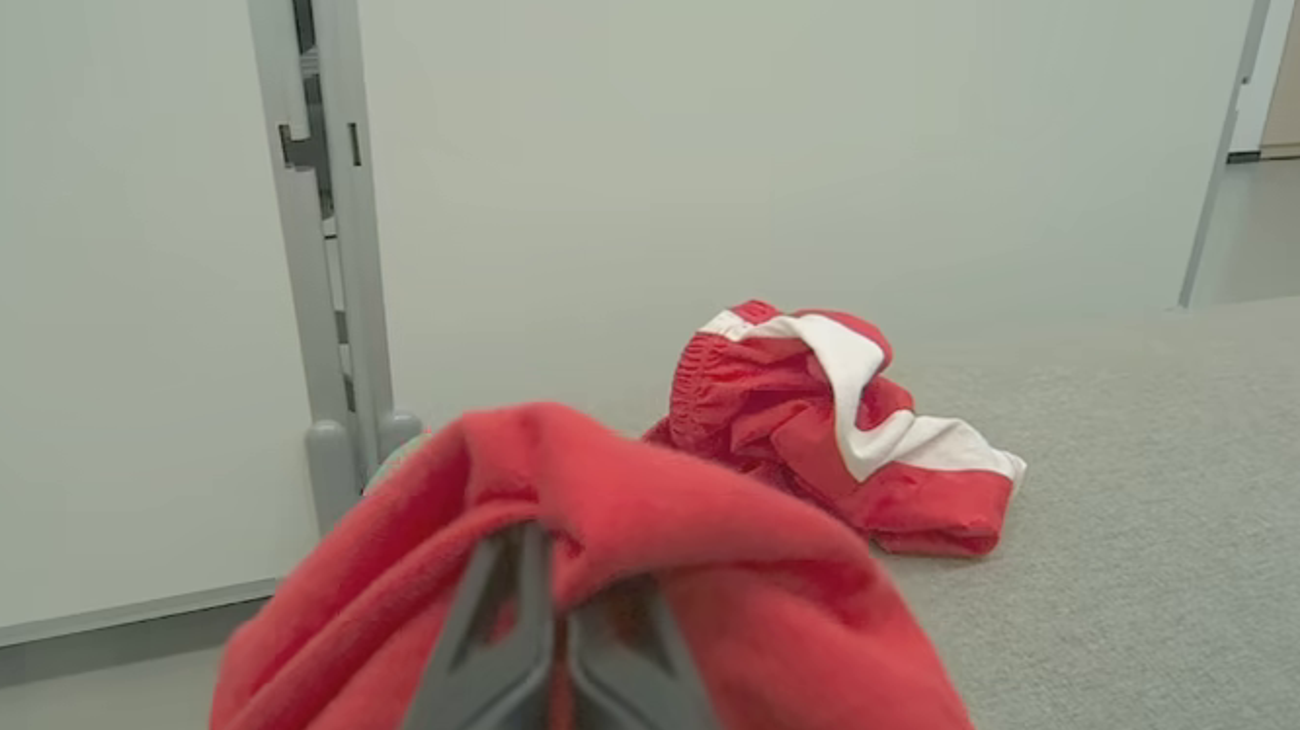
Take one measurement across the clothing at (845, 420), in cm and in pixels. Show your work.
Actual size ≈ 15.3 cm
Edge pixels: (685, 347), (1009, 496)
Size in the image = √((1009 - 685)² + (496 - 347)²) = 357 px
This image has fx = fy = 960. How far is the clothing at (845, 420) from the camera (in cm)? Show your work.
Distance from the camera = focal length · actual size / size in the image = 960 · 15.3 / 357 = 41.1 cm
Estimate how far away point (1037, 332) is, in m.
0.657
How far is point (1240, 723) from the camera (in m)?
0.324
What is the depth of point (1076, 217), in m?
1.024
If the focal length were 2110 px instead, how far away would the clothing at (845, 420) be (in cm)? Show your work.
Distance from the camera = focal length · actual size / size in the image = 2110 · 15.3 / 357 = 90.4 cm
